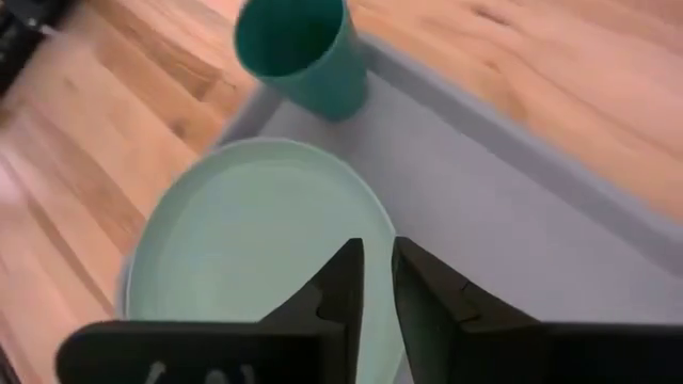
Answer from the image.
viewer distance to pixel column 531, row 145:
239 mm
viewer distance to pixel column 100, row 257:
372 mm
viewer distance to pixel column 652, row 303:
218 mm
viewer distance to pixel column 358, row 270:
82 mm
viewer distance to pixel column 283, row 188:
314 mm
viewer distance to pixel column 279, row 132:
327 mm
